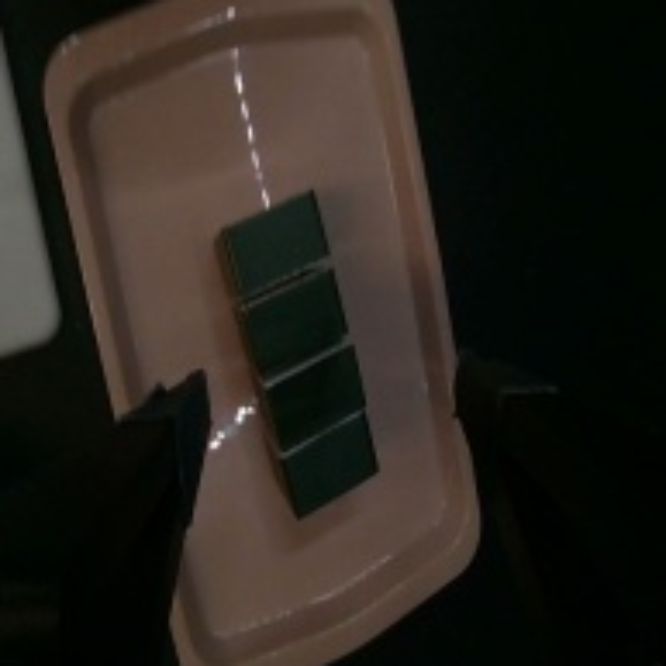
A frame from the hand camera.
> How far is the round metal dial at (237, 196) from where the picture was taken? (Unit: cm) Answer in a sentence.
I can't tell, because I don't see any round metal dial.
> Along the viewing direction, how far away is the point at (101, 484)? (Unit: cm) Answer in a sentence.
It's roughly 8.9 cm from the lens.
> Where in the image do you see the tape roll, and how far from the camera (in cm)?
No tape roll in view, so I can't say.
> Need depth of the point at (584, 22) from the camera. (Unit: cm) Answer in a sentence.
I'd estimate 27.9 cm.
